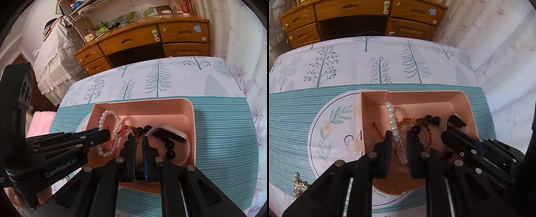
estimated depth of the counter at x=384, y=69:
21cm
camera range to point x=415, y=10:
47cm
estimated depth of point x=375, y=120:
17cm
point x=405, y=161 depth:
14cm
point x=364, y=158 observed depth:
7cm
point x=483, y=103 depth:
25cm
larger camera distance point x=367, y=126 or point x=411, y=59:
point x=411, y=59
direct distance the counter at x=384, y=69–point x=483, y=103:
28cm
